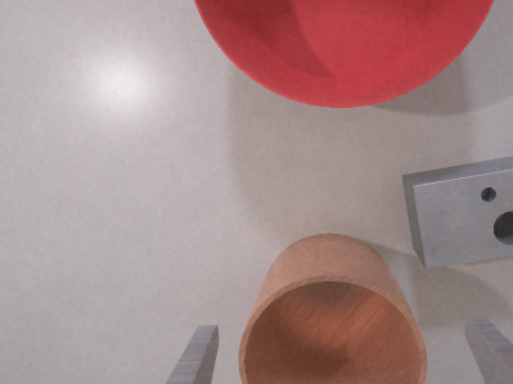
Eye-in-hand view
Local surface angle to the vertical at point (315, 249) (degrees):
2
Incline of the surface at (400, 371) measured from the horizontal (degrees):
89
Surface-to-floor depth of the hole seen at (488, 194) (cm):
1.4
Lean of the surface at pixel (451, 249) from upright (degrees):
90
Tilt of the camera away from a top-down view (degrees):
14
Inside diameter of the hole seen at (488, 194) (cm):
0.9
